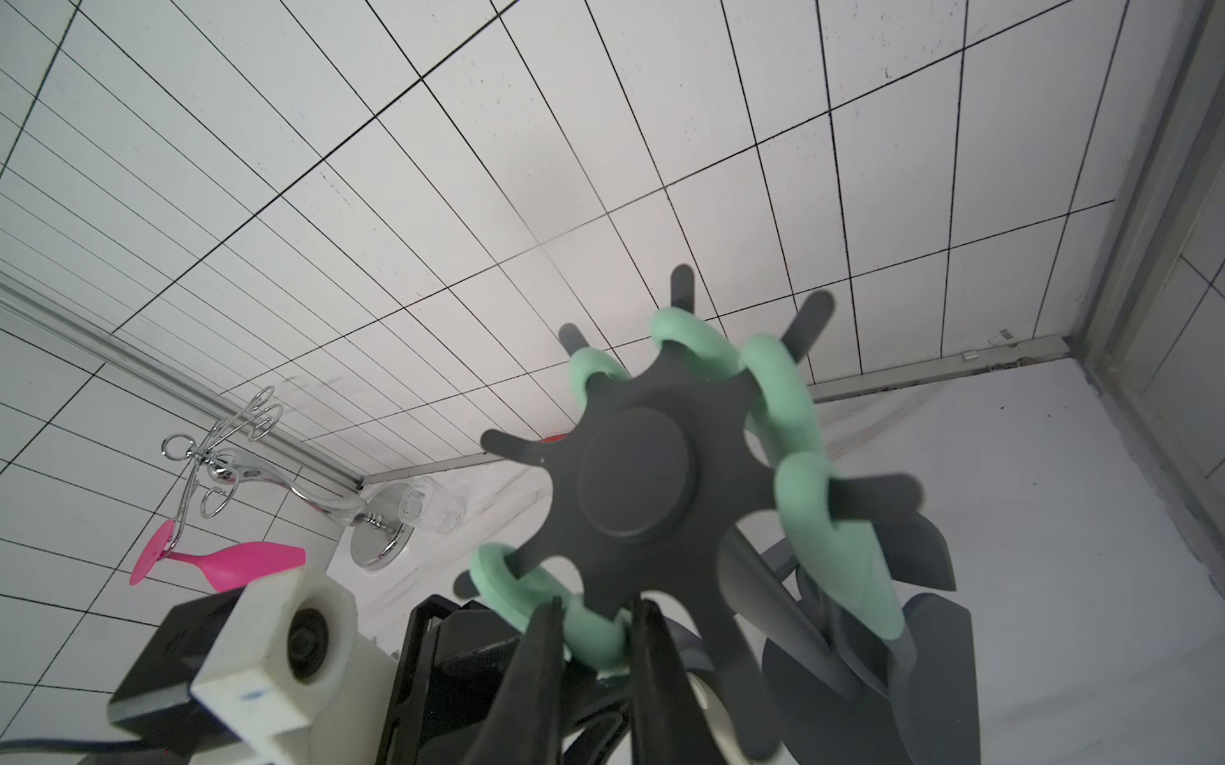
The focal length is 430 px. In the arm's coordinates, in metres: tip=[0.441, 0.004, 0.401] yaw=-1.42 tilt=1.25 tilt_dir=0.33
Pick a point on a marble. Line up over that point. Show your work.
Marble: pixel (1091, 598)
Spot straight below the gripper: (598, 626)
Offset right in the picture: about 0.216 m
Offset up in the picture: about 0.083 m
Picture right, in the arm's axes = (cos(yaw), sin(yaw)) = (cos(-1.42), sin(-1.42)) = (0.150, -0.989)
Picture up, in the arm's axes = (-sin(yaw), cos(yaw)) = (0.989, 0.150)
Move = offset right * picture right + offset up * picture up = 0.216 * (0.150, -0.989) + 0.083 * (0.989, 0.150) = (0.114, -0.201) m
New position = tip + move = (0.441, 0.004) + (0.114, -0.201) = (0.555, -0.197) m
Distance to move = sqrt(0.114^2 + (-0.201)^2) = 0.231 m
Already lined up (within 0.02 m)? 0.231 >= 0.02, so no
